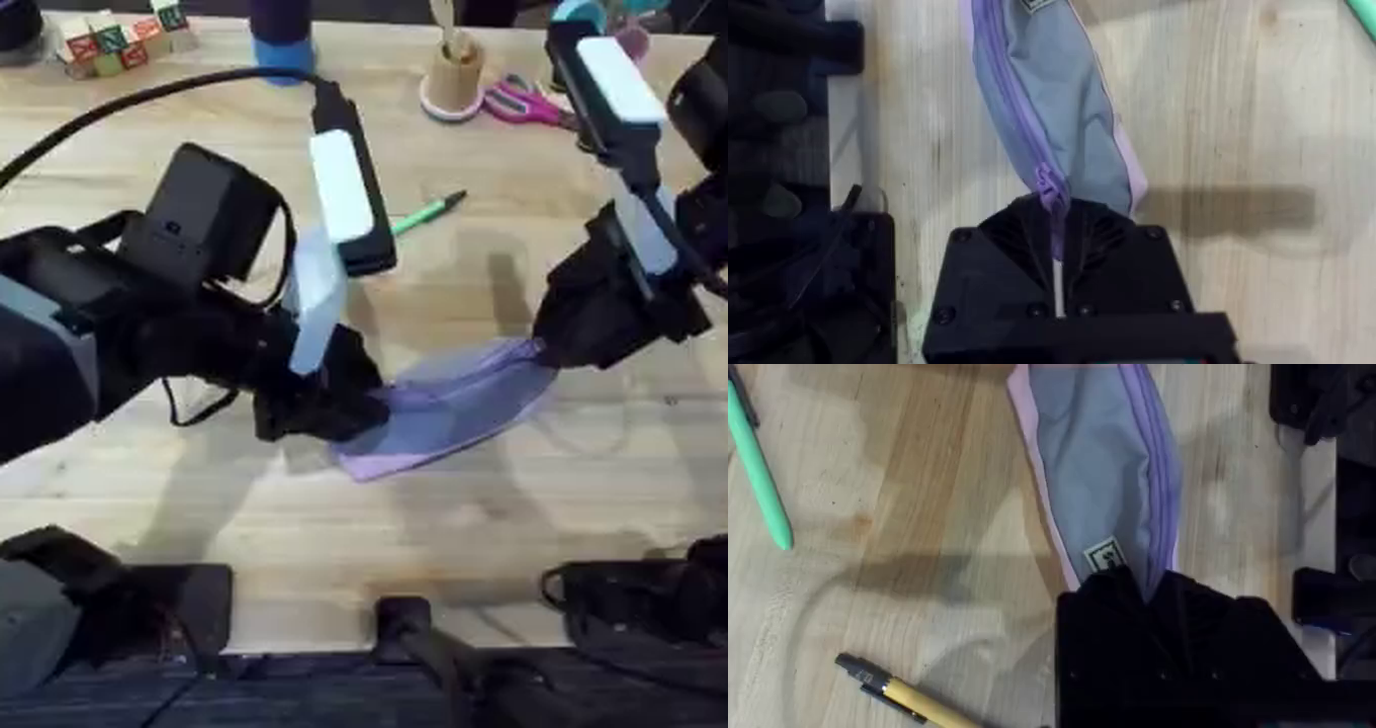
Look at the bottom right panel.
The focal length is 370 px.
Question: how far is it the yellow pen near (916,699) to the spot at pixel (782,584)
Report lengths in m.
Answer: approximately 0.107 m

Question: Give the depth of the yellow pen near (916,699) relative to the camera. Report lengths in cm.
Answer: approximately 22.0 cm

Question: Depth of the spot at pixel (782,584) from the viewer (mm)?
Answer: approximately 223 mm

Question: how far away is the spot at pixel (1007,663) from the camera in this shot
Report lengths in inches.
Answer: approximately 9.5 in

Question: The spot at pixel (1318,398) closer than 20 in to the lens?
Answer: yes

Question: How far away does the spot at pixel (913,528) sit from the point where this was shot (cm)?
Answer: approximately 24.4 cm

